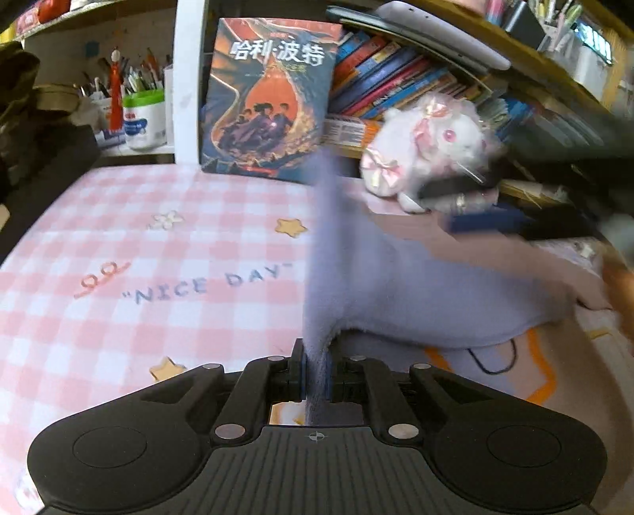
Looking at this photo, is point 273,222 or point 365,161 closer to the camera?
point 273,222

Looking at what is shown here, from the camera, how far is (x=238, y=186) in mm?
364

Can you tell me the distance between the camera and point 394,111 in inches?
14.27

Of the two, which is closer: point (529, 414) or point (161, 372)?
point (529, 414)

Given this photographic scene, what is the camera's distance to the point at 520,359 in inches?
8.52

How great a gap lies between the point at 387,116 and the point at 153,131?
0.383 meters

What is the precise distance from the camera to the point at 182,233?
280 millimetres

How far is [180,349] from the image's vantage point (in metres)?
0.189

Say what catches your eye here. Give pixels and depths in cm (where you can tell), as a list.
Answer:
- lavender garment (396, 293)
- pink checked cloth (138, 253): 24.8 cm

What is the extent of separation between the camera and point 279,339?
0.691 feet

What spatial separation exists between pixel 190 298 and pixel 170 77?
1.264ft

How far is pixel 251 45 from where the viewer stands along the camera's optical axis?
293 millimetres

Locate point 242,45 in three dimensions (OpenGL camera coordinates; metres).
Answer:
(-0.098, 0.296, -0.291)

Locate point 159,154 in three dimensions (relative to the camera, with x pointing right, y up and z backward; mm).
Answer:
(-278, 208, -437)

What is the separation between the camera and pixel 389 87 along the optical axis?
417 mm

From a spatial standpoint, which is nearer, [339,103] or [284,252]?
[284,252]

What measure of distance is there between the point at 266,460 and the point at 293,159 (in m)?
0.372

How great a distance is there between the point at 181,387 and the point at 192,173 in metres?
0.374
